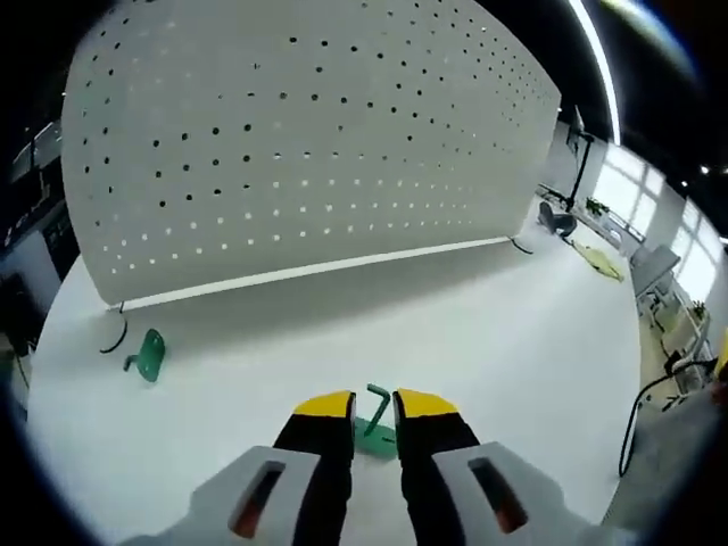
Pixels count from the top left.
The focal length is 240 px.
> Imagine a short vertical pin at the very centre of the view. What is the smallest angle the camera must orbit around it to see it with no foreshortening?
About 36 degrees.
